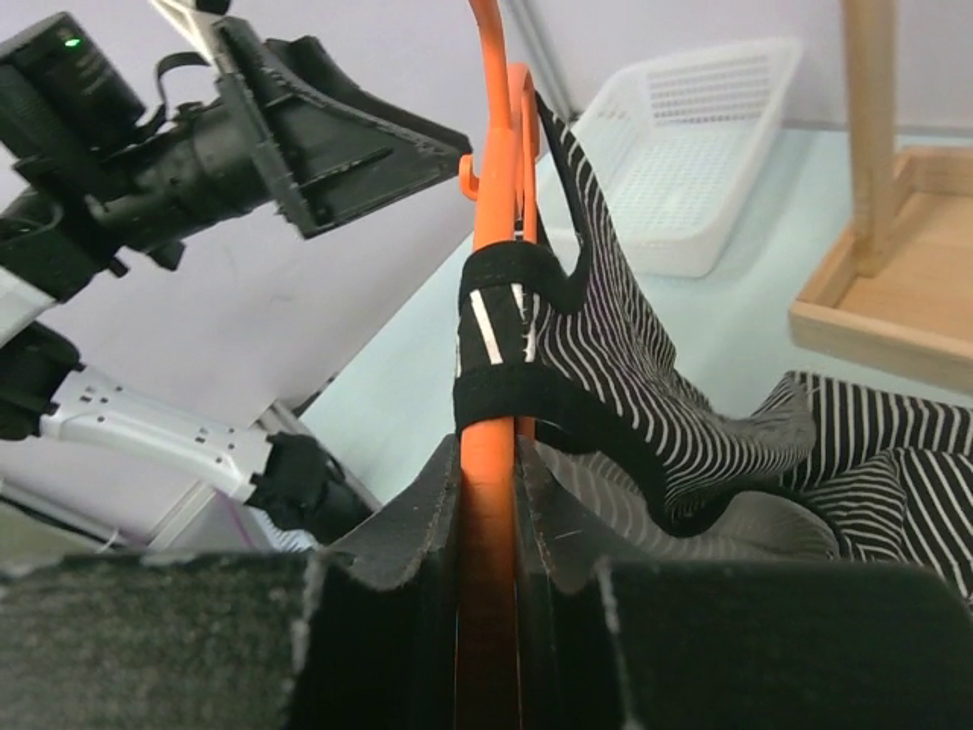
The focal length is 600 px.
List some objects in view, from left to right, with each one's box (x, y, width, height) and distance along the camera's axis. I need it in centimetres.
white plastic basket: [540, 38, 261, 239]; 85.2 cm
wooden tray: [791, 148, 182, 244]; 53.5 cm

